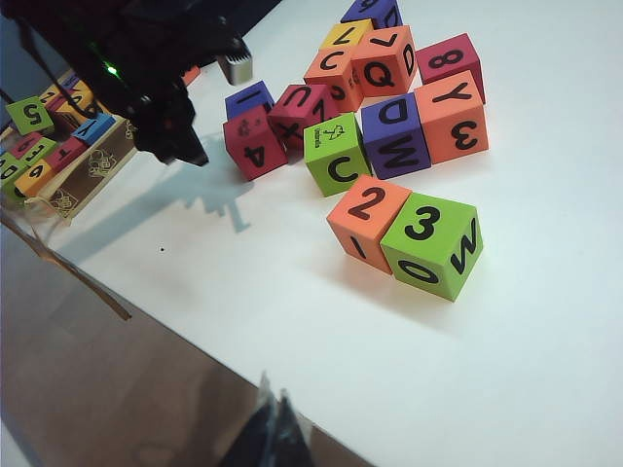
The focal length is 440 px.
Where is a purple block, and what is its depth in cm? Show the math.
Pixel: (394, 141)
Edges: (384, 101), (402, 173)
Span in pixels = √((402 − 384)² + (173 − 101)²) = 74 px
Real span ≈ 6.7 cm
Distance = focal length × real span / span in pixels = 440 × 6.7 / 74 = 39.8 cm
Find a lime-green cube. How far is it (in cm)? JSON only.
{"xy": [431, 245], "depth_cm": 29.5}
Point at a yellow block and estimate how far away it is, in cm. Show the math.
Pixel: (345, 34)
Edges: (326, 38), (371, 30)
Span in pixels = √((371 − 326)² + (38 − 30)²) = 46 px
Real span ≈ 5.4 cm
Distance = focal length × real span / span in pixels = 440 × 5.4 / 46 = 51.7 cm
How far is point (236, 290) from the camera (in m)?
0.407
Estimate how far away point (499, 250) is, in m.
0.328
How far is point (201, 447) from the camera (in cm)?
115.5
